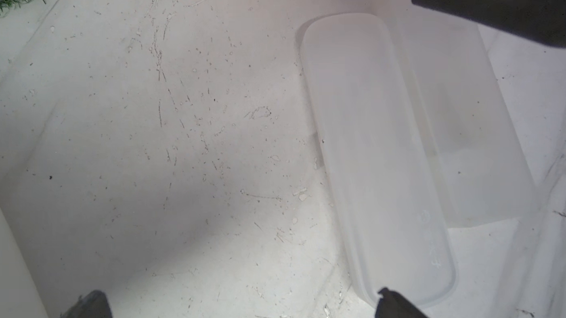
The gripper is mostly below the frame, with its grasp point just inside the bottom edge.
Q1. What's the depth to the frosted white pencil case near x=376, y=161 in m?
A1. 0.223

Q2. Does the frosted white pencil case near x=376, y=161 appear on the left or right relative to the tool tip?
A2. right

